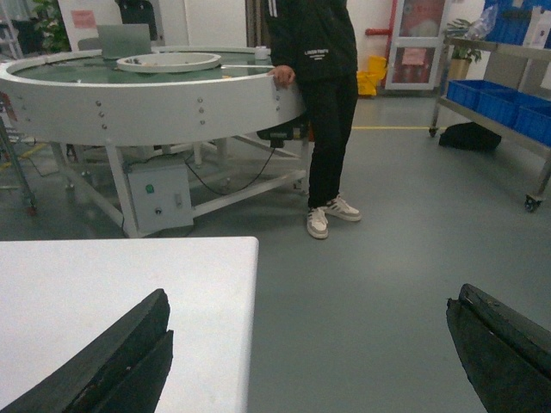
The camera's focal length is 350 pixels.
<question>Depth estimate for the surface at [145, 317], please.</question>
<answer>Around 8.5 centimeters.</answer>
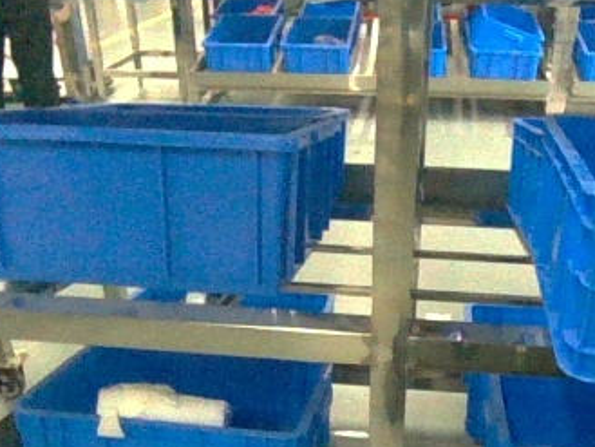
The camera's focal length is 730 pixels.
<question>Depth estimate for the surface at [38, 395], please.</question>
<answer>Around 109.4 centimeters.</answer>
